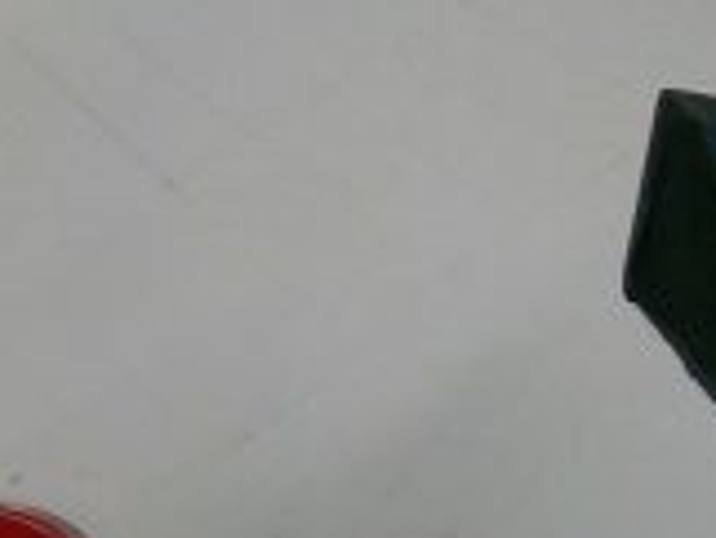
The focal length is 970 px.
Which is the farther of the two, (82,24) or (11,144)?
(82,24)

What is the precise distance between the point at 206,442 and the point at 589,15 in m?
0.18

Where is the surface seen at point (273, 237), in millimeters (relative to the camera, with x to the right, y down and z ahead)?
(-23, -9, 260)

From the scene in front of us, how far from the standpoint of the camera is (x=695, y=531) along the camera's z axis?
0.21 m

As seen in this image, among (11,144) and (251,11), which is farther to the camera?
(251,11)

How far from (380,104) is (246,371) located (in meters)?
0.10

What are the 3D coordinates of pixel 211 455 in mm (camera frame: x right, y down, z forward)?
(-34, 42, 219)

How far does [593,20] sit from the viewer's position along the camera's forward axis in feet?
1.02

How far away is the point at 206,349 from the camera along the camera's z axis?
0.24 meters

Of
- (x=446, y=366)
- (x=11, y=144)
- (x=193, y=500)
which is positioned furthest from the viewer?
(x=11, y=144)

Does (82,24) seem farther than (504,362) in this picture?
Yes

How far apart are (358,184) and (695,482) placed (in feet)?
0.37

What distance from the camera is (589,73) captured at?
0.968 feet

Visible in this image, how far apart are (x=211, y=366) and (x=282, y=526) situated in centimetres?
4.5

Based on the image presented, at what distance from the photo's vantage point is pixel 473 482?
214mm

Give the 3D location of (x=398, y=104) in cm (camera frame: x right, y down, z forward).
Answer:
(1.1, -5.0, 29.1)

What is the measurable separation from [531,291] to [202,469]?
0.09 m

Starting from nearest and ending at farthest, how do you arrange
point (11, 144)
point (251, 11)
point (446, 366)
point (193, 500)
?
point (193, 500) < point (446, 366) < point (11, 144) < point (251, 11)

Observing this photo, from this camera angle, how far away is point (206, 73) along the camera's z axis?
12.01 inches

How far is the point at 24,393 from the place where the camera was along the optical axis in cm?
23.1

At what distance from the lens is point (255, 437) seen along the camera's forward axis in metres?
0.22

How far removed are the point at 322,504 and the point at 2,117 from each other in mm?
169

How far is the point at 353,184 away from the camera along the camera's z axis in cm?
27.2
